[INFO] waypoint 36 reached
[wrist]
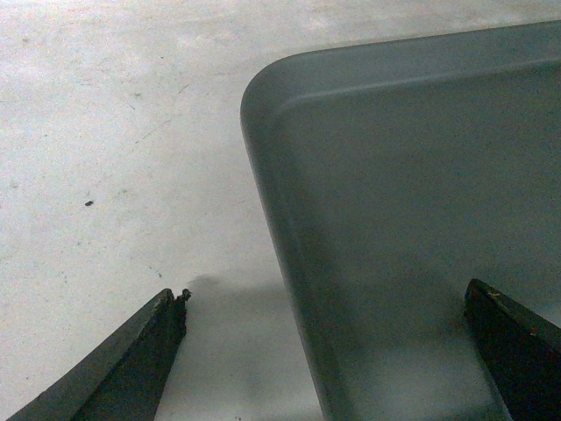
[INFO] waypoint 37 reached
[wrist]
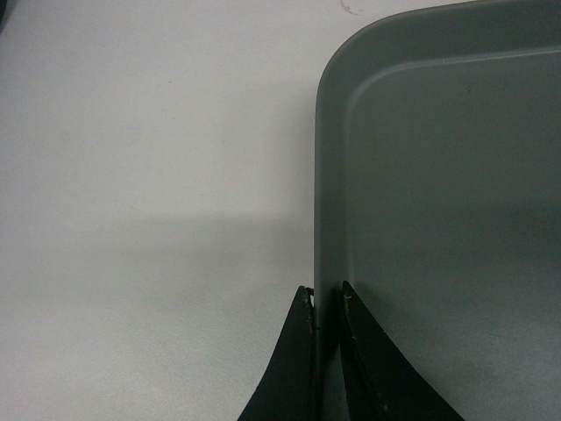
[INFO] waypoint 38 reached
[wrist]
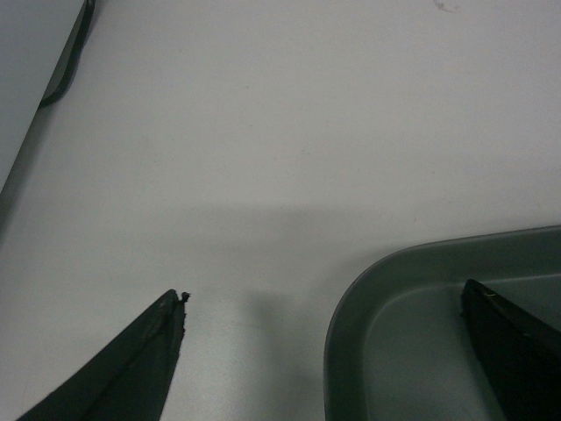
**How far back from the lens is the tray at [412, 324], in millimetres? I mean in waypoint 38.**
105

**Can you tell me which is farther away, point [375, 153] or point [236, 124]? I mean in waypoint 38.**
point [236, 124]

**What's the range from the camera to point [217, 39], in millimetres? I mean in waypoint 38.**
185

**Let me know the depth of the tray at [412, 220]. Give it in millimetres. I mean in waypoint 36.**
121

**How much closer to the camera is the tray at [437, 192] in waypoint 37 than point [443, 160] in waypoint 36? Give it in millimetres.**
24

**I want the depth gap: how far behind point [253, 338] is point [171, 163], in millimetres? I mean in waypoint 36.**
33

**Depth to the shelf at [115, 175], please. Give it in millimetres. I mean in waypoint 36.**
127

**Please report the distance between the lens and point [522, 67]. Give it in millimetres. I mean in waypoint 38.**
141

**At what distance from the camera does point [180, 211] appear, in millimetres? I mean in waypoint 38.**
143

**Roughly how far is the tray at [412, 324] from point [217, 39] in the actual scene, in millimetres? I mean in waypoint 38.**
166

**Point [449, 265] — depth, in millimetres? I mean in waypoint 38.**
108

